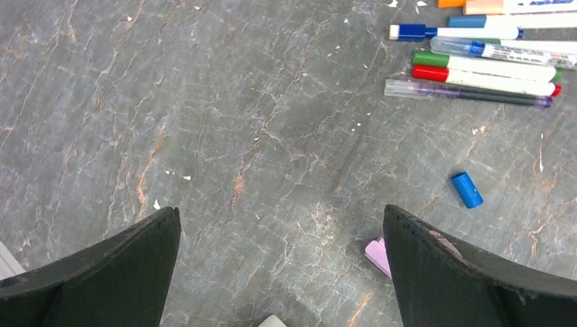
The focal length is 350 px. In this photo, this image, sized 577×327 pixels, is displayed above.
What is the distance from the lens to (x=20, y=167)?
0.406 m

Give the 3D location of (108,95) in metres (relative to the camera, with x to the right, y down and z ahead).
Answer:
(-0.199, -0.075, 0.384)

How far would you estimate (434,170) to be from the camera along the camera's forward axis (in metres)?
0.325

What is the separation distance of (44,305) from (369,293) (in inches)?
12.45

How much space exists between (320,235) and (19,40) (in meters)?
0.412

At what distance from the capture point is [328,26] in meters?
0.341

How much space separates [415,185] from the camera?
1.078 ft

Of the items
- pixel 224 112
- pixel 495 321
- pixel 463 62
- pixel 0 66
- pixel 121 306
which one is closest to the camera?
pixel 495 321

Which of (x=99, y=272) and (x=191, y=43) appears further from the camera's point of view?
(x=191, y=43)

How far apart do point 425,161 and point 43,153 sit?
16.50 inches

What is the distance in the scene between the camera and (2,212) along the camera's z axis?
16.20 inches

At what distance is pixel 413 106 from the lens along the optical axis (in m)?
0.328

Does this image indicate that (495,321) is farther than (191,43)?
No

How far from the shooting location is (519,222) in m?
0.313

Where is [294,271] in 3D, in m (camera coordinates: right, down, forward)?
(0.006, 0.109, 0.350)

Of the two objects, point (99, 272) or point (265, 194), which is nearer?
point (99, 272)

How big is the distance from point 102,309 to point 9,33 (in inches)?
18.43

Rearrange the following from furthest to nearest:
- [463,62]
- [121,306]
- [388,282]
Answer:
[388,282]
[463,62]
[121,306]

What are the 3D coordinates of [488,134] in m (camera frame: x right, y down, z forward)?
(0.181, -0.026, 0.317)

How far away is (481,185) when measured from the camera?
0.318m

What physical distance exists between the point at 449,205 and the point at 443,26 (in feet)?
0.540

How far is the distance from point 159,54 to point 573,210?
424 millimetres

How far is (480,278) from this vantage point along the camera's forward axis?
75 mm
